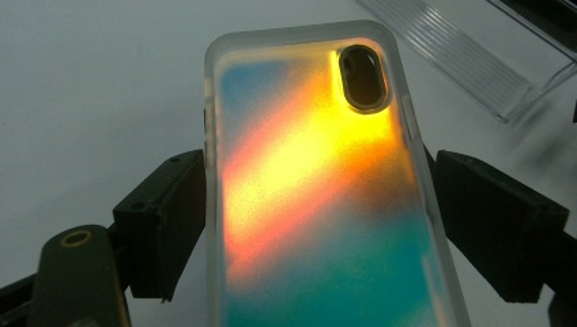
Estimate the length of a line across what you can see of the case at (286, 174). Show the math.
Actual size ≈ 6.5 cm
Edge pixels: (207, 176), (429, 173)
Size in pixels = √((429 − 207)² + (176 − 173)²) = 222 px
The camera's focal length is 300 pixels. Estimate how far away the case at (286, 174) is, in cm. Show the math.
Depth = focal length × actual size / size in pixels = 300 × 6.5 / 222 = 8.8 cm
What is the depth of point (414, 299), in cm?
7.6
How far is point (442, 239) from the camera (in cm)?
8.1
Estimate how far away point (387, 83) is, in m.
0.093
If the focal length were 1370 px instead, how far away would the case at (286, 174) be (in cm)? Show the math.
Depth = focal length × actual size / size in pixels = 1370 × 6.5 / 222 = 40.1 cm
